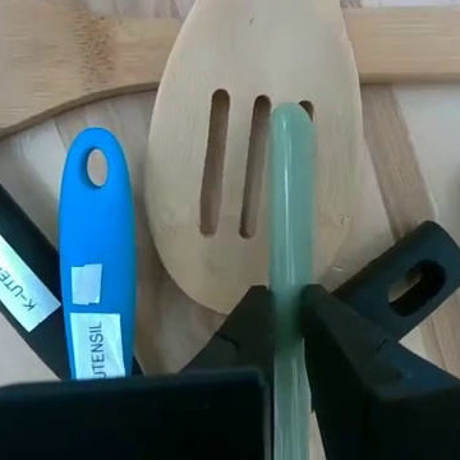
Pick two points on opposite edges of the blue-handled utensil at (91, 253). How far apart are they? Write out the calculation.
Physical size ≈ 1.7 cm
Edges: (59, 253), (136, 253)
Apparent size = 136 - 59 = 77 px
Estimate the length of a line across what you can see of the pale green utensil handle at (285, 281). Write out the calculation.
Physical size ≈ 1.1 cm
Edges: (268, 281), (312, 281)
Apparent size = 312 - 268 = 44 px
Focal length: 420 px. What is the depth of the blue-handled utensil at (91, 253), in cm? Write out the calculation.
Distance = focal length * physical size / apparent size = 420 * 1.7 / 77 = 9.3 cm
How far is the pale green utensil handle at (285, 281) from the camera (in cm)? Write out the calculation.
Distance = focal length * physical size / apparent size = 420 * 1.1 / 44 = 10.5 cm
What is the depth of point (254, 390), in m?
0.04
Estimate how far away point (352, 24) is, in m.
0.12
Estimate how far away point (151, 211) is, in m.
0.11
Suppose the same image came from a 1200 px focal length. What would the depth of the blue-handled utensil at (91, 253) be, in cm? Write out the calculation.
Distance = focal length * physical size / apparent size = 1200 * 1.7 / 77 = 26.5 cm
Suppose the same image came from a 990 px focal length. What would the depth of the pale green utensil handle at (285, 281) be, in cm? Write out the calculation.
Distance = focal length * physical size / apparent size = 990 * 1.1 / 44 = 24.8 cm
